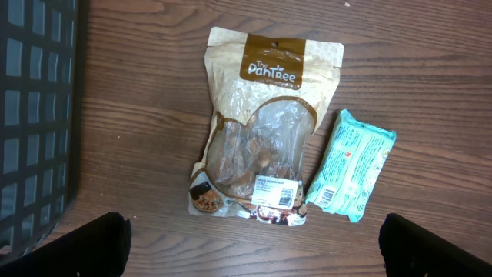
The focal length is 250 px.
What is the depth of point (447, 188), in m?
0.333
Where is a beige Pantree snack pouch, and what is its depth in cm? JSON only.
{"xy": [274, 75], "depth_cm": 28.0}
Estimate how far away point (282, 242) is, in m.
0.336
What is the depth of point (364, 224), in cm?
33.6
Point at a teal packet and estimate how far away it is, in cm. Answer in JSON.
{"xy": [361, 142], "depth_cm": 29.2}
